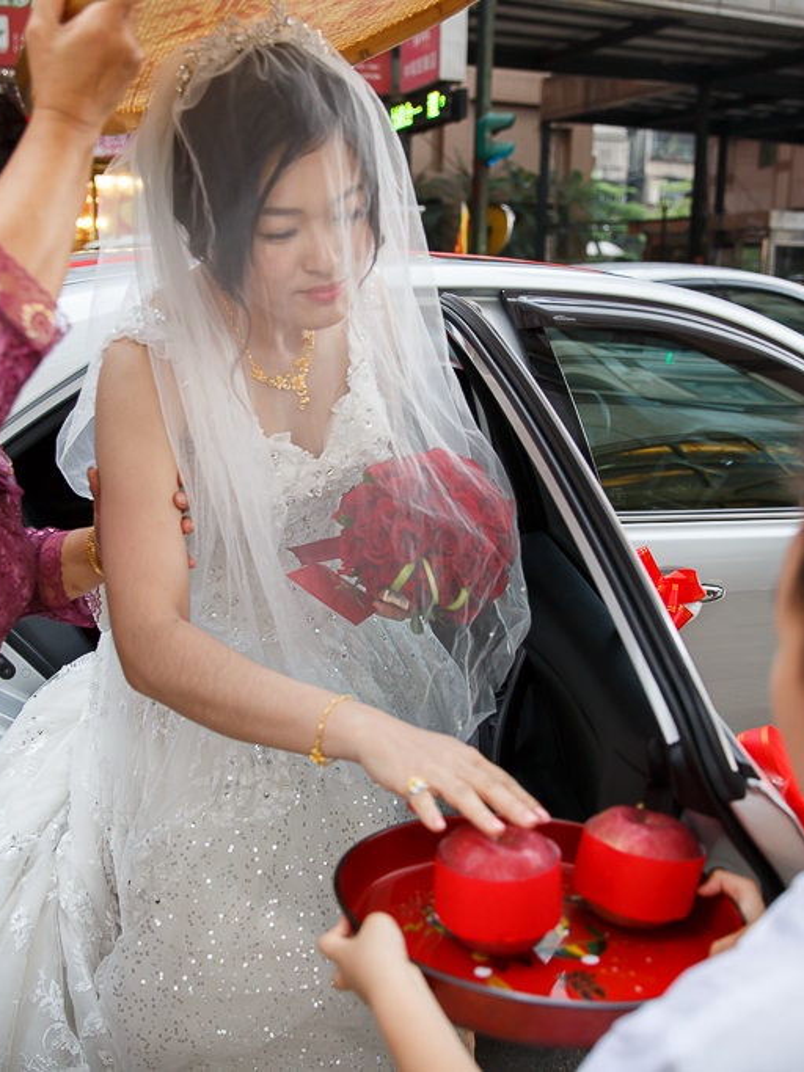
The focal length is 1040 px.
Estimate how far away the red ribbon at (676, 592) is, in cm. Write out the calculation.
Edges: (642, 546), (683, 626)
True size ≈ 13.9 cm
Apparent size = √((683 - 642)² + (626 - 546)²) = 90 px
Distance = focal length · true size / apparent size = 1040 · 13.9 / 90 = 160.6 cm
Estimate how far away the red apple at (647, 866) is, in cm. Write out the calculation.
Edges: (573, 866), (703, 866)
True size ≈ 13.1 cm
Apparent size = 703 - 573 = 130 px
Distance = focal length · true size / apparent size = 1040 · 13.1 / 130 = 104.8 cm
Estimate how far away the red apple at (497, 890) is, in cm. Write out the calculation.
Edges: (508, 824), (507, 955)
True size ≈ 12.5 cm
Apparent size = √((508 - 507)² + (955 - 824)²) = 131 px
Distance = focal length · true size / apparent size = 1040 · 12.5 / 131 = 99.2 cm
